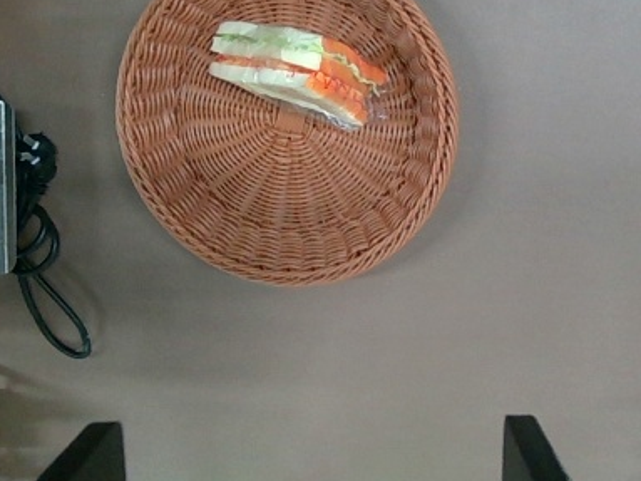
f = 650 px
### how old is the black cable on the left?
Can't tell its age from a photo.

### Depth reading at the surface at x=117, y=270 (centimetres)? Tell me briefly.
It's about 68.3 cm away.

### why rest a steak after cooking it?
So it holds onto more of its juices when cut.

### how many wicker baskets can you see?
There is one wicker basket.

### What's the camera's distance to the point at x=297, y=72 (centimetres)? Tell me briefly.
About 47.1 cm.

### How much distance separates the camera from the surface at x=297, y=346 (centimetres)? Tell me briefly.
Roughly 67.9 cm from the viewpoint.

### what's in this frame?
A top-down view of a round woven basket holding a wrapped sandwich on a plain grey surface, with a coiled black cable at the left and two dark gripper tips at the bottom.

